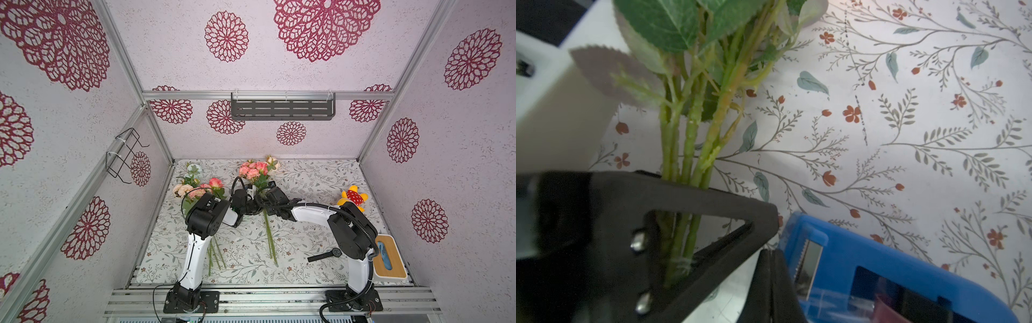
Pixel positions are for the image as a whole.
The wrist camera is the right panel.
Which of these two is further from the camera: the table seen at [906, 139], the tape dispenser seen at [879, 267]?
table
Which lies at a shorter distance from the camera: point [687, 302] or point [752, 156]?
point [687, 302]
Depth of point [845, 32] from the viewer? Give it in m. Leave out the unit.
0.186
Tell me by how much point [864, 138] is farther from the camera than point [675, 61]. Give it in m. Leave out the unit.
0.074
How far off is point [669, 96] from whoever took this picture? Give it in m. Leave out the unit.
0.085
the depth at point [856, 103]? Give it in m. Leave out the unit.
0.166
